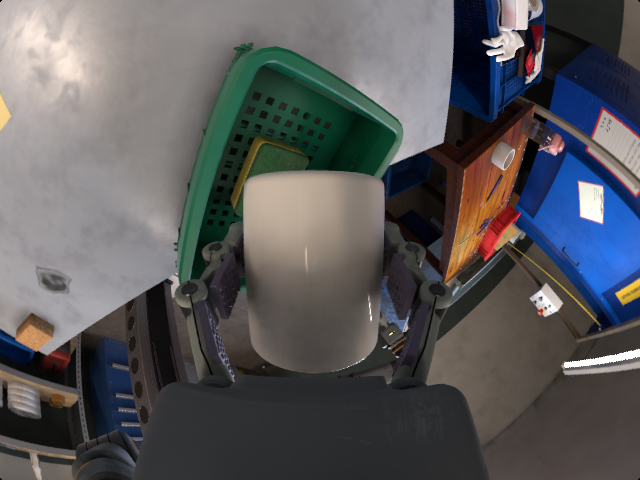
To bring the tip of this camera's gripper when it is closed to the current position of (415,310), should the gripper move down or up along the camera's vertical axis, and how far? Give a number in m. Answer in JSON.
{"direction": "down", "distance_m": 0.026}

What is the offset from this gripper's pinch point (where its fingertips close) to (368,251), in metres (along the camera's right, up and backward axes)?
(0.025, -0.001, 0.034)

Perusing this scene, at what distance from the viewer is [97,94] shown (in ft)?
0.438

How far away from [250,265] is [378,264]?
62mm

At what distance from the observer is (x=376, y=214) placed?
0.353 ft

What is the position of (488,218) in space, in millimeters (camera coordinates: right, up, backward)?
(876, 112, -1034)

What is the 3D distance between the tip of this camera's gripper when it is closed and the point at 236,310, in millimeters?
1900

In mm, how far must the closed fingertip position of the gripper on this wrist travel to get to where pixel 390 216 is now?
1792

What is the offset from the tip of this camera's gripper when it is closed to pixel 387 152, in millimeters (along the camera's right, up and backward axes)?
(81, 105, -117)

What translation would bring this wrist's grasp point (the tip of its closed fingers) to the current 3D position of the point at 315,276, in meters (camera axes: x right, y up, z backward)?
(0.002, -0.011, 0.042)

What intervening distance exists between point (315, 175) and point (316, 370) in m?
0.090

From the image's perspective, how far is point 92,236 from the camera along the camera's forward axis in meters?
0.222

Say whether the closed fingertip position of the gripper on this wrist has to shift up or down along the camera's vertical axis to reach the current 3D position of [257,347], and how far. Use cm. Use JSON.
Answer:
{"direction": "down", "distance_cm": 5.4}

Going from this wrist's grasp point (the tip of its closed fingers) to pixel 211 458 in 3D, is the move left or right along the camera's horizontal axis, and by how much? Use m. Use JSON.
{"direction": "left", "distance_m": 0.017}

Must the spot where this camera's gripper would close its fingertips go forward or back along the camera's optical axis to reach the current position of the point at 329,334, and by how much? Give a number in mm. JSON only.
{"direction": "back", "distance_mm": 37}

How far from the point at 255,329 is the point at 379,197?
9.1 cm

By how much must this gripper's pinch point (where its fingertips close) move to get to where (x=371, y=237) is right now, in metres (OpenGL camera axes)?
(0.027, 0.005, 0.034)

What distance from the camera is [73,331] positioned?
0.911ft

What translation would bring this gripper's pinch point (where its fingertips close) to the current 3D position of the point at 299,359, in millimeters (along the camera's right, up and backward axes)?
(-6, -53, 35)

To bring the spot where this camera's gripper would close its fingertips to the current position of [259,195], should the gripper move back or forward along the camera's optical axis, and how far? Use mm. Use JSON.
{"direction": "back", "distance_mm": 40}
